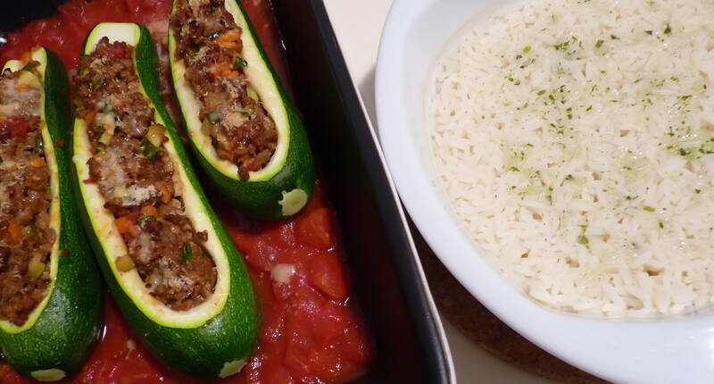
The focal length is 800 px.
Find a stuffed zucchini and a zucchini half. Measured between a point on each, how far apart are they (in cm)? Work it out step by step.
Stuffed zucchini: at (155, 213), depth ≈ 36.0 cm
Zucchini half: at (145, 314), depth ≈ 34.0 cm
Gap in the image plane ≈ 4.3 cm
Depth gap = 36.0 − 34.0 = 2.0 cm
Straight-line distance = √(gap in the image plane² + depth gap²) = √(4.3² + 2.0²) = 4.7 cm
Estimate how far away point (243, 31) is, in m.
0.41
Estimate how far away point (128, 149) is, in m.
0.37
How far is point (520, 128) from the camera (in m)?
0.38
